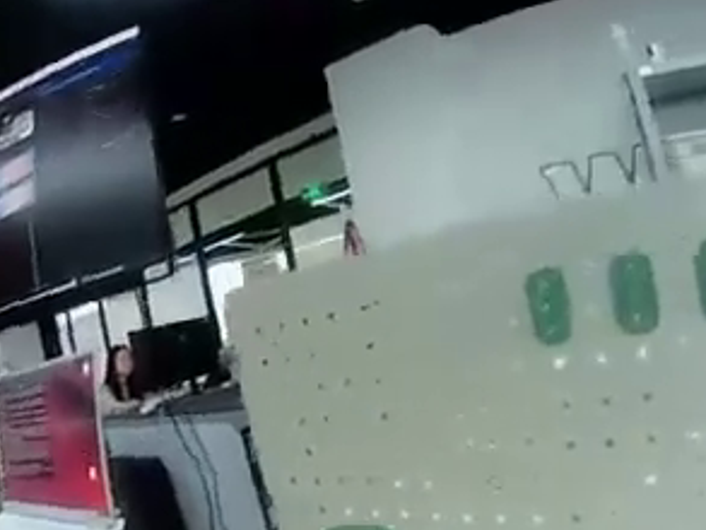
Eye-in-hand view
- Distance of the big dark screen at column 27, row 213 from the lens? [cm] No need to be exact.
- Approximately 58 centimeters
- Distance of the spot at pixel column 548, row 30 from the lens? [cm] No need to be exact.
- Approximately 251 centimeters
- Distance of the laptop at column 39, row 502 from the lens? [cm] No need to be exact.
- Approximately 64 centimeters
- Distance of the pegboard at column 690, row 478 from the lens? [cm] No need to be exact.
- Approximately 23 centimeters
